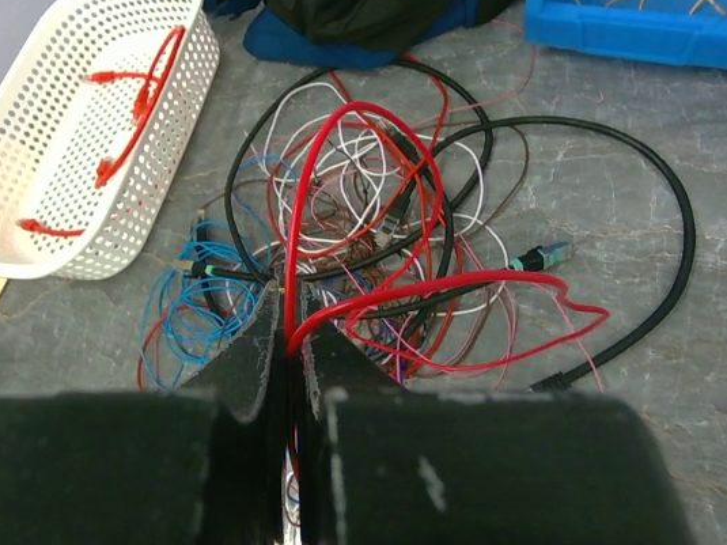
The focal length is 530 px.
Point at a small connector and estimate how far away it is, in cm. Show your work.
Position in the image: (541, 258)
Endpoints: (509, 265), (571, 252)
Apparent span = sqrt((571 - 509)**2 + (265 - 252)**2) = 63 px
Real span ~ 4.4 cm
Distance from the camera = focal length * real span / apparent span = 530 * 4.4 / 63 = 37.0 cm
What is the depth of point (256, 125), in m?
0.520
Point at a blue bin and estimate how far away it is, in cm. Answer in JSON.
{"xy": [662, 31], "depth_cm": 35.7}
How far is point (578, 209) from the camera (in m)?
0.379
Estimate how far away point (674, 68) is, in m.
0.395
